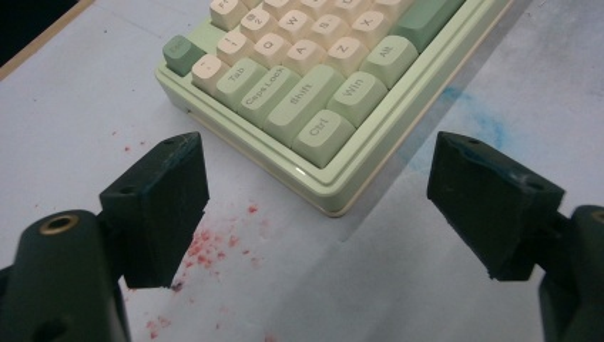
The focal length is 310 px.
I'd like the distance from the camera to pixel (325, 194).
A: 12.3 centimetres
B: 7.7 centimetres
A
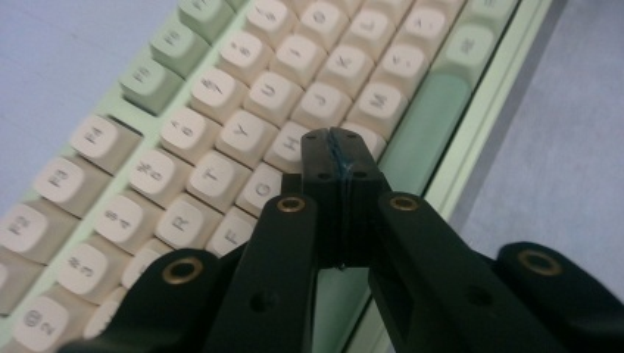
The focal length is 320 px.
I'd like the distance from the camera to pixel (315, 166).
A: 4.1 centimetres
B: 8.7 centimetres
B
